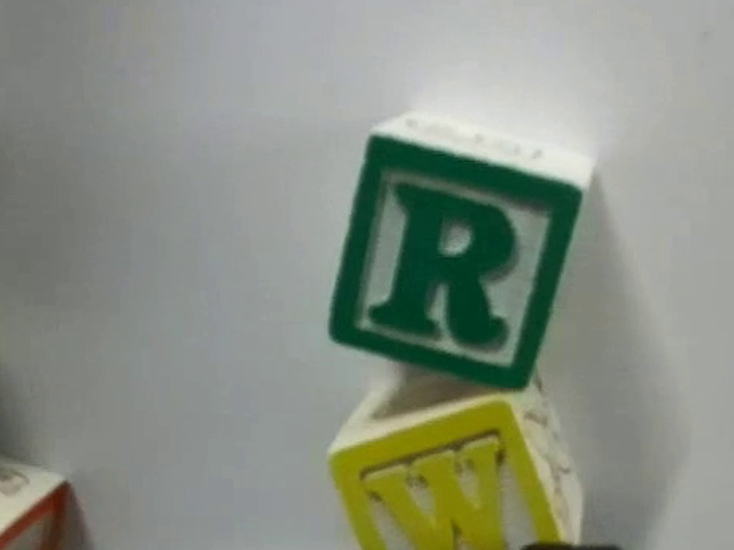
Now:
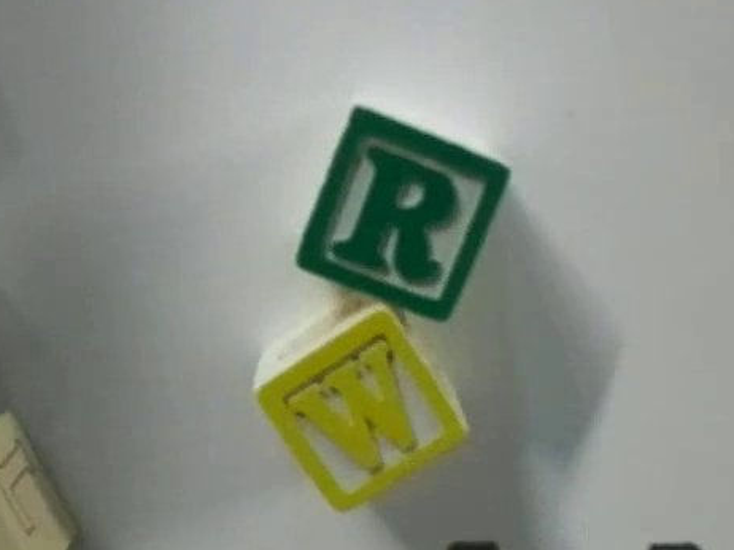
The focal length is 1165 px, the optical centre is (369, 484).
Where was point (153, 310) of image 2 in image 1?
[131, 128]
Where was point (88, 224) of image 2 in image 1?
out of view
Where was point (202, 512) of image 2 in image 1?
[127, 386]
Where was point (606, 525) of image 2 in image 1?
out of view
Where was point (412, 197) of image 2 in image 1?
moved
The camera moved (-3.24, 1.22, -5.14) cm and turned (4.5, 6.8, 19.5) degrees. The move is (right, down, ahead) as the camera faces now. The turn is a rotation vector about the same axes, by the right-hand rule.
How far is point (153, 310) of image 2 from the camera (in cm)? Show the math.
Same point in image 1: (131, 128)
Lens distortion: small
With the camera's turn undone = (131, 128) rotated by (-4.5, -6.8, -19.5) degrees = (-103, 337)
Parallax in x = -103 - 153 = -256 px
Pixels from centre = -103 - 369 = -472 px
Depth = (focal length * move right - pixels from centre * move ahead) / parallax = (1165 * (-3.24) - (-472) * (-5.14)) / (-256) = (-3774.6 - 2426.08) / (-256) = -6200.68 / (-256) = 24.2 cm
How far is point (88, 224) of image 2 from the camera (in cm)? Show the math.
Same point in image 1: out of view, so can't triangulate
Depth: about 23.7 cm
